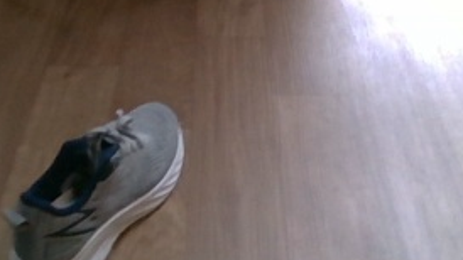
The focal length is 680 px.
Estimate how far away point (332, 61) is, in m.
0.96
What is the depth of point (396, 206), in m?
0.73
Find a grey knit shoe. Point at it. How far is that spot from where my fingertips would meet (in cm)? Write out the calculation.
Where the fingertips would meet: at (257, 181), depth ~ 10.0 cm
Grey knit shoe: at (112, 174), depth ~ 64.6 cm
Ahead = object depth - fingertip depth = 64.6 - 10.0 = 54.6 cm
Right of the fingertips ~ -9.7 cm
Down from the fingertips ~ 11.7 cm
Total distance = sqrt(ahead**2 + right**2 + down**2) = sqrt(54.6**2 + (-9.7)**2 + 11.7**2) = 56.7 cm
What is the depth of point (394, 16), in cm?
107.0
